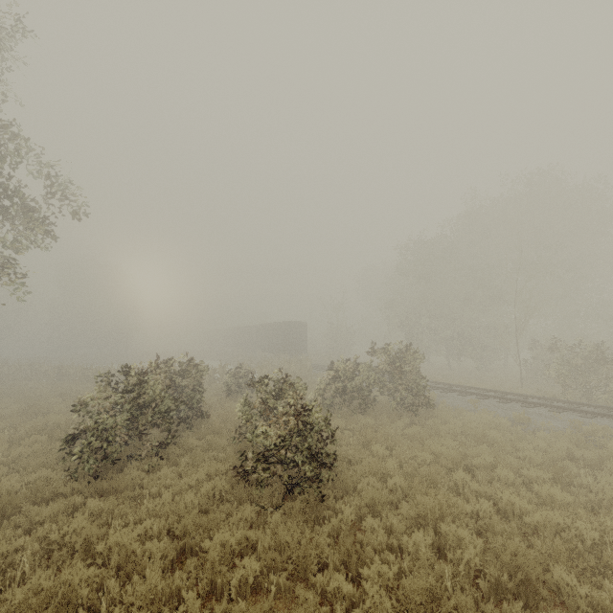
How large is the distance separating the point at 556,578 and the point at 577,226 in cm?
3197

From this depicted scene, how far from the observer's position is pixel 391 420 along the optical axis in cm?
1209

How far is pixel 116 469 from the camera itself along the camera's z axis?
8.56 meters

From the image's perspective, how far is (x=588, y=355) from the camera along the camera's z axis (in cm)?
1525

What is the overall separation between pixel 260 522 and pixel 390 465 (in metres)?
3.72

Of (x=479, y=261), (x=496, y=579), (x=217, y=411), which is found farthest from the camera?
(x=479, y=261)

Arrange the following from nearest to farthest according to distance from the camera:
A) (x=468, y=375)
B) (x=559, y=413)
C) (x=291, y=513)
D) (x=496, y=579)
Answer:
(x=496, y=579), (x=291, y=513), (x=559, y=413), (x=468, y=375)

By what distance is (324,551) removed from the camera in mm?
5258

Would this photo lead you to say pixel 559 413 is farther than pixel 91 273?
No

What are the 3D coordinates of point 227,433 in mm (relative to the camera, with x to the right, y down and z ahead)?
(-2806, 4506, 10883)

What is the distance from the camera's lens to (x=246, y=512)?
5.93 m

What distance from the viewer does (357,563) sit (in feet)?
16.4

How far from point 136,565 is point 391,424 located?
9176mm

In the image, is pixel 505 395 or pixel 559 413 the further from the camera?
pixel 505 395

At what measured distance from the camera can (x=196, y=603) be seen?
4023mm

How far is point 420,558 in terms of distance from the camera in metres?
4.85

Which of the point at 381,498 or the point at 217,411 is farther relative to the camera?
the point at 217,411

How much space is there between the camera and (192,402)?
12023 mm

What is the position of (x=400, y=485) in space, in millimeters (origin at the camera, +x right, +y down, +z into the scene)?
(2353, 4455, 7645)
